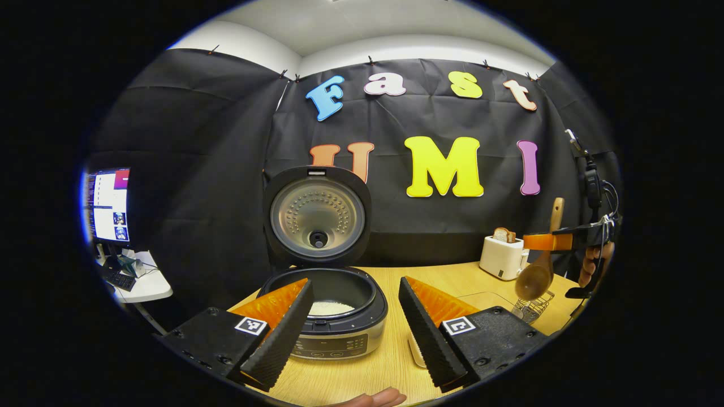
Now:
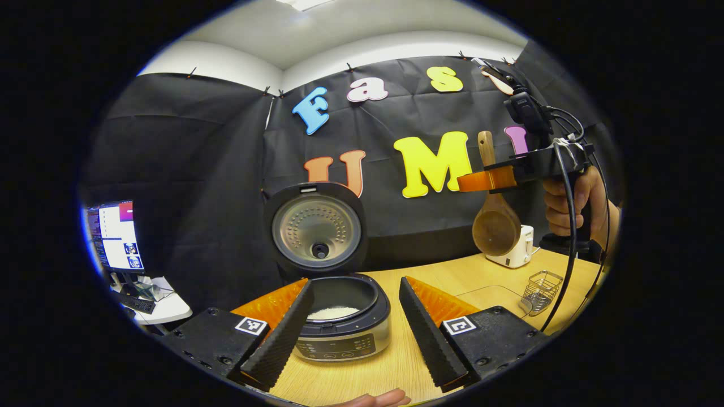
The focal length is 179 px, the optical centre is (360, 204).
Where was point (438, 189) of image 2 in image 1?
[442, 192]
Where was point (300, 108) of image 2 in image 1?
[314, 94]
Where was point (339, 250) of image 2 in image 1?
[338, 241]
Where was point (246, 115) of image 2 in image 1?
[259, 94]
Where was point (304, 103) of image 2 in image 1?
[318, 89]
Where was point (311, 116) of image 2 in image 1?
[325, 103]
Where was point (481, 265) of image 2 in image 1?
[473, 274]
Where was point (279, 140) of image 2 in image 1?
[288, 123]
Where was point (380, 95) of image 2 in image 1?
[397, 91]
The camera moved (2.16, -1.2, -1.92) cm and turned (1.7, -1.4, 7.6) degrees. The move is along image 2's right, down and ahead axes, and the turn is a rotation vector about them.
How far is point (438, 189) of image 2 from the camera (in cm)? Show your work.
Match in image 1: (442, 192)
Lens distortion: small
With the camera's turn undone = (442, 192) rotated by (-1.7, 1.4, -7.6) degrees = (445, 186)
Disparity in x = 445 - 438 = 7 px, too small to triangulate
Estimated depth ≈ 67.1 cm
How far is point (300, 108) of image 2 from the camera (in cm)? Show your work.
Match in image 1: (314, 94)
Lens distortion: too large to triangulate
Estimated depth ≈ 89.0 cm
